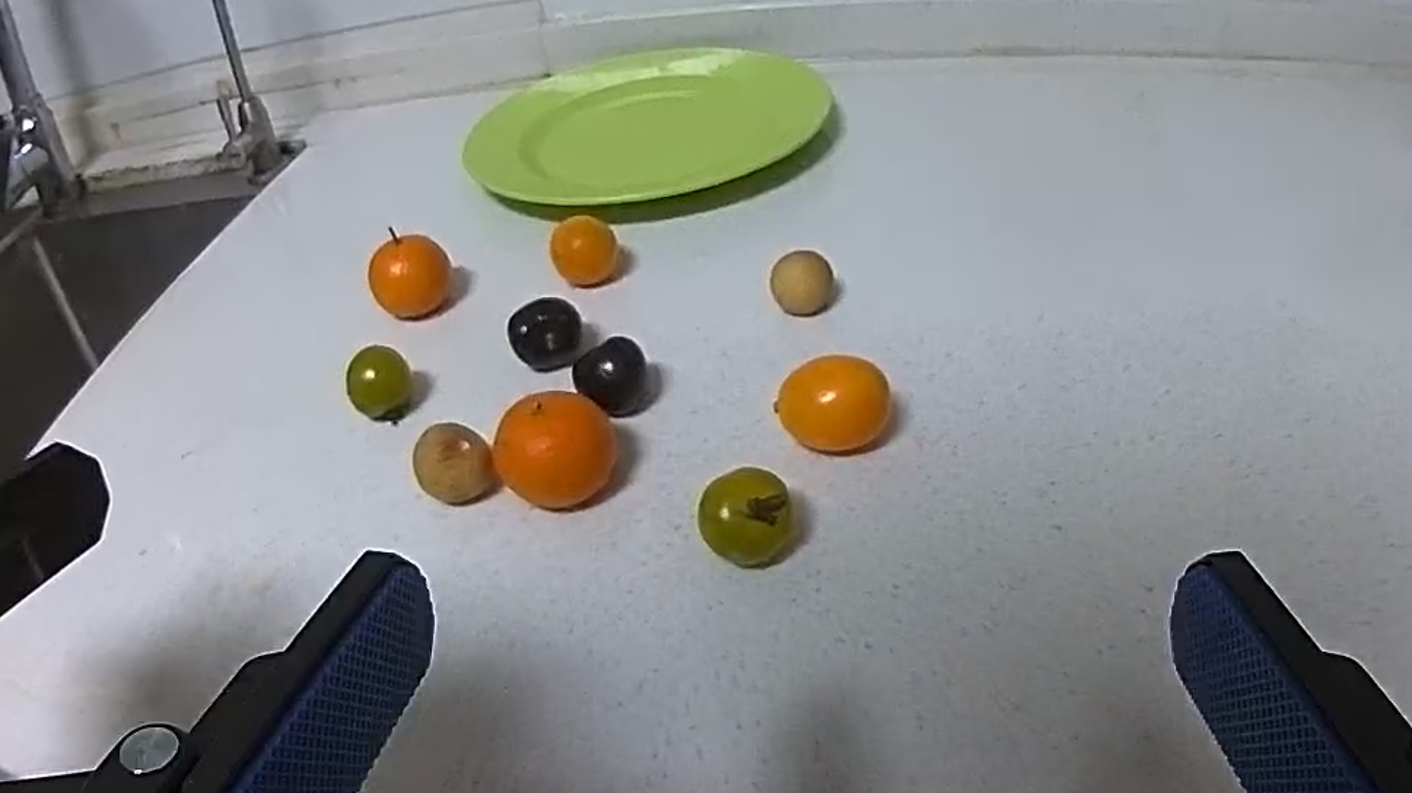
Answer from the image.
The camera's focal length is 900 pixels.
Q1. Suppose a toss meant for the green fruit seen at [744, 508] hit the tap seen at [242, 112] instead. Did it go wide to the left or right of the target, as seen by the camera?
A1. Left

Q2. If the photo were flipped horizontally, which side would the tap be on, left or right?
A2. Right

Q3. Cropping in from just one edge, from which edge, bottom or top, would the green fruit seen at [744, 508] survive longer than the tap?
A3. Top

